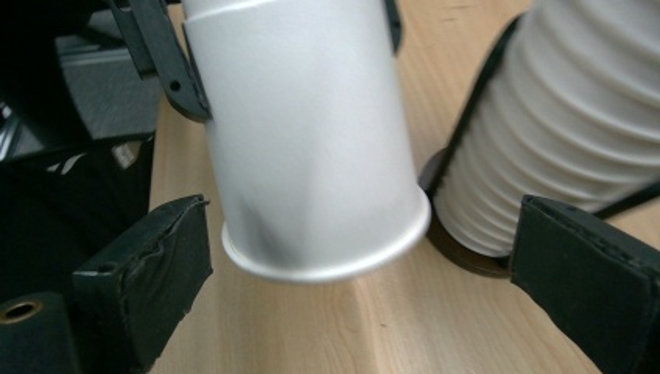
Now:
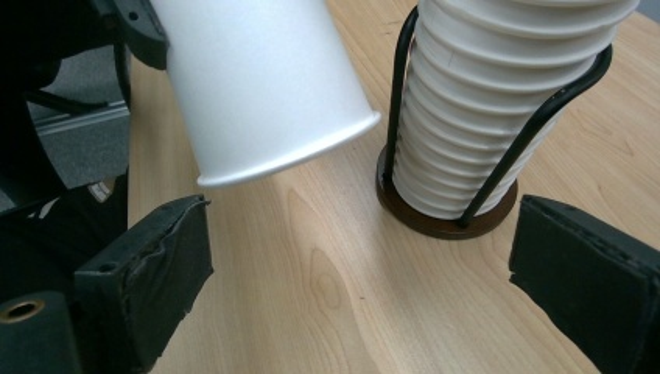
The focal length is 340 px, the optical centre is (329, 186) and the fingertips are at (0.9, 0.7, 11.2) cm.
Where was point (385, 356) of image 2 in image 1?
out of view
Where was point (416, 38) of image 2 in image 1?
[508, 69]
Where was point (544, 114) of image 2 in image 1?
[648, 193]
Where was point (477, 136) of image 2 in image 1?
[550, 191]
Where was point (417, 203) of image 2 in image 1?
[458, 233]
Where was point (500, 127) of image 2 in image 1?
[584, 190]
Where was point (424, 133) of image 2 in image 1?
[485, 168]
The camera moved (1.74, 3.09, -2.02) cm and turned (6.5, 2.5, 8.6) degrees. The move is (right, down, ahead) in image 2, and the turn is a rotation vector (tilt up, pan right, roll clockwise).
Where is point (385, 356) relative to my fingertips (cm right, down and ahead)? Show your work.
Same point in image 1: out of view, so can't triangulate
Estimated depth: about 20.0 cm
Right of the camera = (x - centre x) * depth / focal length = (385 - 329) * 20.0 / 340 = 3.3 cm
Down from the camera = (y - centre y) * depth / focal length = (356 - 186) * 20.0 / 340 = 10.0 cm
Offset = (right, down, depth) - fingertips = (3.3, 10.0, 20.0) - (0.9, 0.7, 11.2) = (2.4, 9.3, 8.8) cm
Would the fingertips close on that exact spot? no
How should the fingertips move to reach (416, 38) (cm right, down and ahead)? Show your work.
Same point in image 1: (508, 69)
Lens distortion: small
With the camera's turn undone = (508, 69) rotated by (-6.5, -2.5, -8.6) degrees = (468, 90)
Parallax in x = 468 - 416 = 52 px
Pixels from centre = 468 - 329 = 139 px
Depth = (focal length * move right - pixels from centre * move ahead) / parallax = (340 * 1.74 - 139 * (-2.02)) / 52 = (591.6 - (-280.78)) / 52 = 872.38 / 52 = 16.8 cm
Right of the camera = (x - centre x) * depth / focal length = (416 - 329) * 16.8 / 340 = 4.3 cm
Down from the camera = (y - centre y) * depth / focal length = (38 - 186) * 16.8 / 340 = -7.3 cm
Offset = (right, down, depth) - fingertips = (4.3, -7.3, 16.8) - (0.9, 0.7, 11.2) = (3.4, -8.0, 5.6) cm
Would the fingertips close on that exact spot? no
